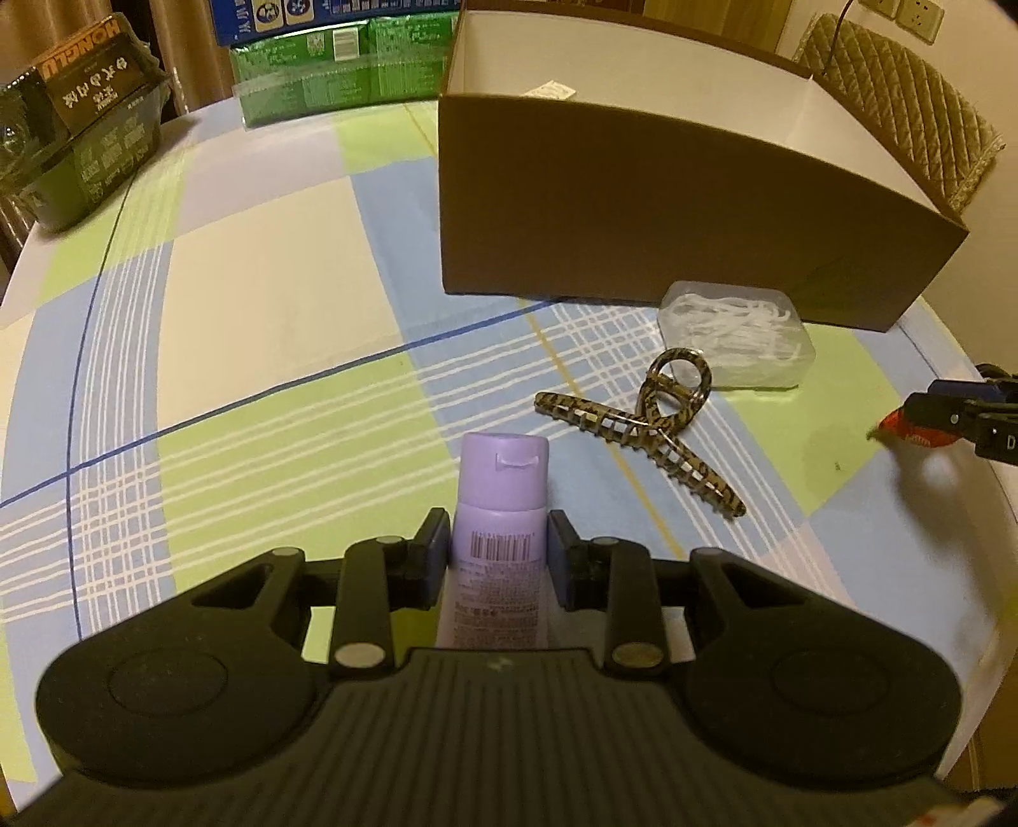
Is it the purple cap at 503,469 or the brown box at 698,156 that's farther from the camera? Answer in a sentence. Of the pair the purple cap at 503,469 and the brown box at 698,156, the one farther out is the brown box.
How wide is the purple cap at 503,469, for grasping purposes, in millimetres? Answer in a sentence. A grasp on the purple cap at 503,469 requires a jaw opening of about 26 millimetres.
